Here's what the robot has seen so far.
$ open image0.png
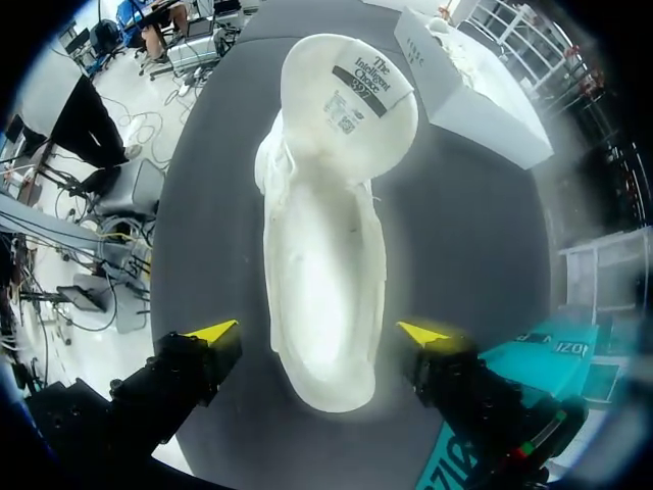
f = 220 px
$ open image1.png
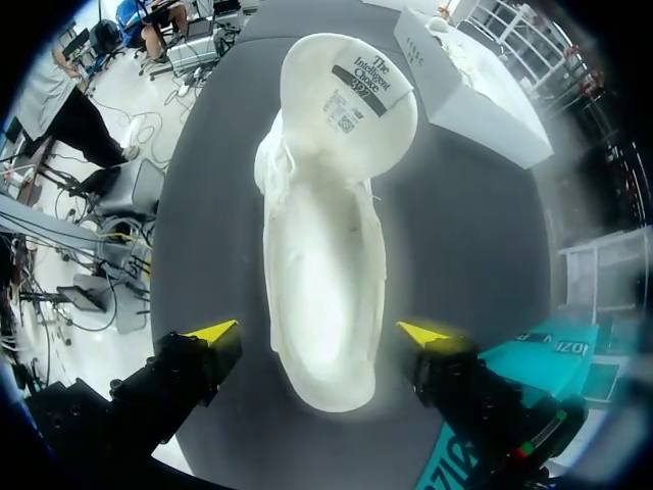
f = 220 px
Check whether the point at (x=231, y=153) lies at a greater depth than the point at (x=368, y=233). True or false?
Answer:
true
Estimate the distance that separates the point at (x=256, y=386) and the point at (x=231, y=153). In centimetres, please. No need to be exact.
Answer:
27 cm
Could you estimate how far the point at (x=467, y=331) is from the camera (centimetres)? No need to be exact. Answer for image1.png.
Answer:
22 cm
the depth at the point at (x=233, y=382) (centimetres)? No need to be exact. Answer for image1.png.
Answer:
19 cm
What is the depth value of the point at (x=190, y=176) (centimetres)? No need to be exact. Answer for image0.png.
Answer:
22 cm
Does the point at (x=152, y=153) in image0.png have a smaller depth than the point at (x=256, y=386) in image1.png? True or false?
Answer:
false
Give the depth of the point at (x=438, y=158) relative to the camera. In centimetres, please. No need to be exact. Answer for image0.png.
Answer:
25 cm
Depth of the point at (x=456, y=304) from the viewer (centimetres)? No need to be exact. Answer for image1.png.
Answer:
22 cm
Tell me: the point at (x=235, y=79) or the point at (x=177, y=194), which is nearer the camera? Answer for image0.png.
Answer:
the point at (x=177, y=194)
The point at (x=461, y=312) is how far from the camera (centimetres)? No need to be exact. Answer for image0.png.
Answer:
22 cm
